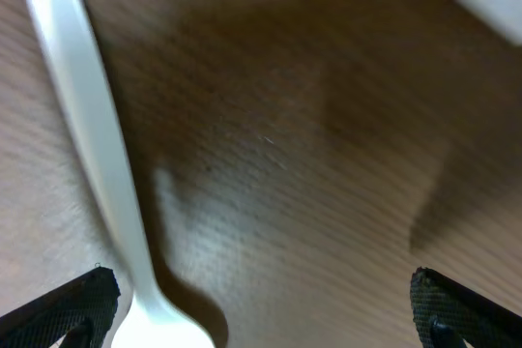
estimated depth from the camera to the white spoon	118 millimeters
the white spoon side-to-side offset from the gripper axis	38 millimeters left
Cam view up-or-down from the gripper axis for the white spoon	down
